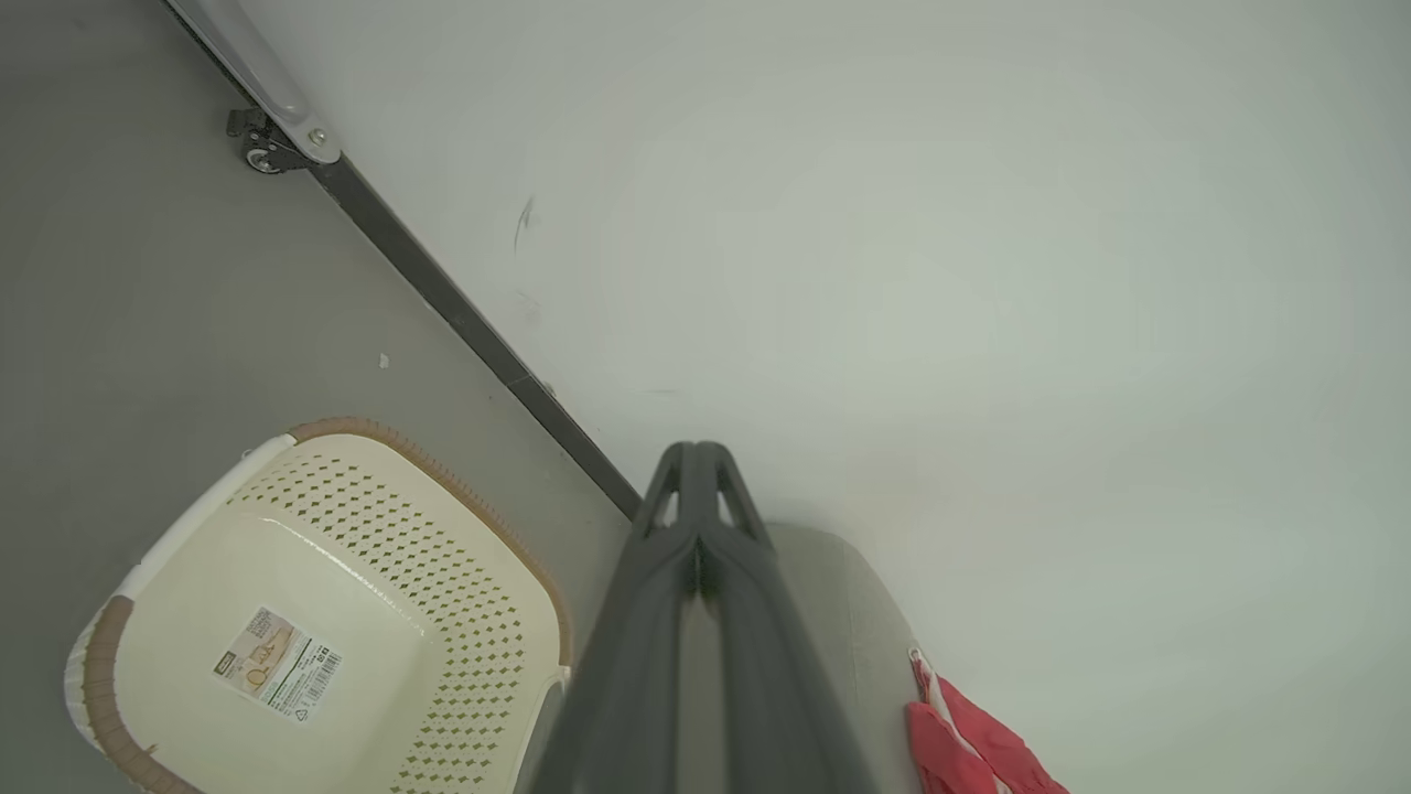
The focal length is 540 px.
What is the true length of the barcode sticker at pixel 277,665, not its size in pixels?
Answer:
close to 7.8 centimeters
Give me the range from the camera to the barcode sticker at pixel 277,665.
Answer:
Approximately 38.3 centimeters.
